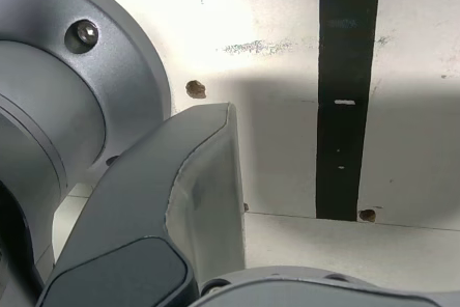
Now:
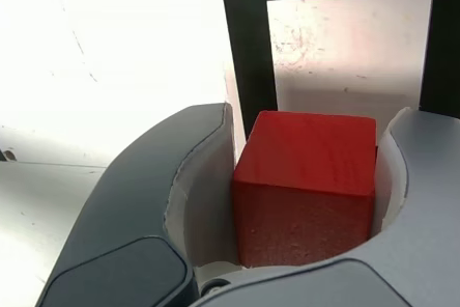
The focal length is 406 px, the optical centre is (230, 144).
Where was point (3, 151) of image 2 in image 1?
[361, 210]
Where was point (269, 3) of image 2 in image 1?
out of view
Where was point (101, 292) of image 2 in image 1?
on the gripper
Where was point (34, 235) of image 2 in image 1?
hidden
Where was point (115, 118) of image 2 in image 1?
out of view
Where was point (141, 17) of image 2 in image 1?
out of view
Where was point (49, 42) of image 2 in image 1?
out of view
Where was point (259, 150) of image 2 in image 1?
out of view
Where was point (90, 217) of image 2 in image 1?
on the gripper
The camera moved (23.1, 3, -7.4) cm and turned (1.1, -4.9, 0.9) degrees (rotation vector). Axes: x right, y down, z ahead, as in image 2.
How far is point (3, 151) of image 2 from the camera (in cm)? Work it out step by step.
In image 1: (361, 210)
Lens distortion: small
Without the rotation = (361, 210) rotated by (-1.1, 4.9, -0.9) degrees = (402, 218)
Parallax in x = 402 − 3 = 399 px
Pixels from centre = 402 − 230 = 172 px
Depth = (focal length × move right − pixels from centre × move ahead) / parallax = (406 × 23.1 − 172 × (-7.4)) / 399 = (9378.6 − (-1272.8)) / 399 = 10651.4 / 399 = 26.7 cm
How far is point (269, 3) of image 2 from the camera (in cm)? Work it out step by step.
In image 1: out of view, so can't triangulate
Depth ≈ 16.4 cm
